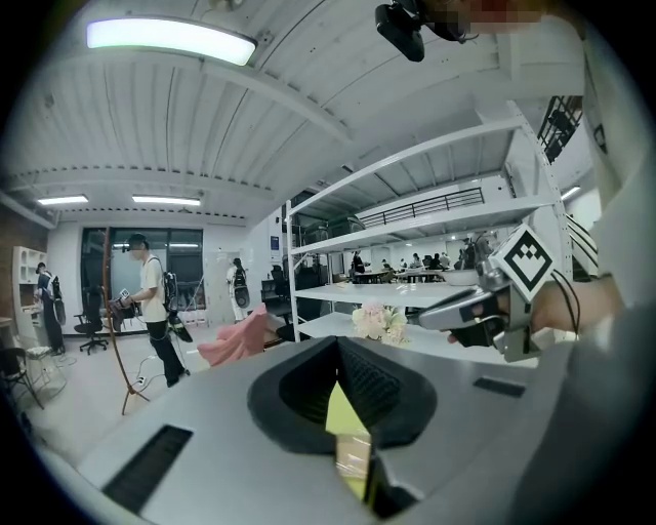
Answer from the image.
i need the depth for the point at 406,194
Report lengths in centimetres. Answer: It's 134.4cm away.
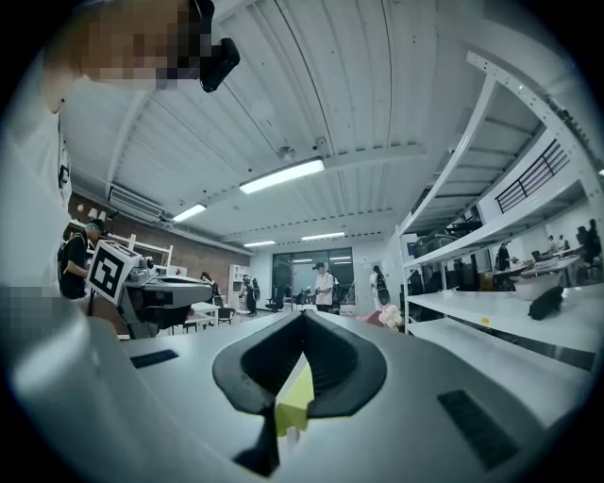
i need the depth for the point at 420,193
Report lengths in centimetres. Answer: It's 208.1cm away.
